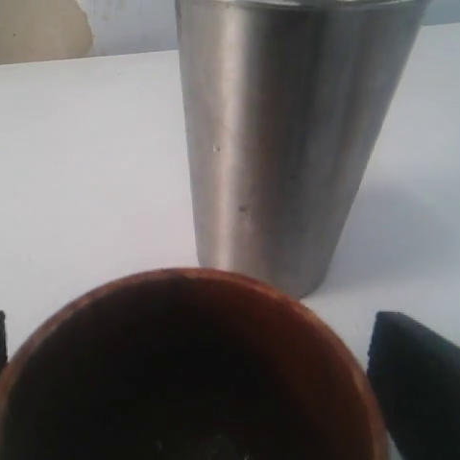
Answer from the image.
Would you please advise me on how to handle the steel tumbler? Grip it gently but firmly around its sides and keep it upright, since smooth metal can slip and anything inside could spill.
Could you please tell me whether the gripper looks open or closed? The gripper looks open, with its dark fingers spread wide apart at the left and right edges.
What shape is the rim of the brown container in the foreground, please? Round, like a circle
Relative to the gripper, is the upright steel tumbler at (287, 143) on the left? Nope
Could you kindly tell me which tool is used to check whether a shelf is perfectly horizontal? A spirit level
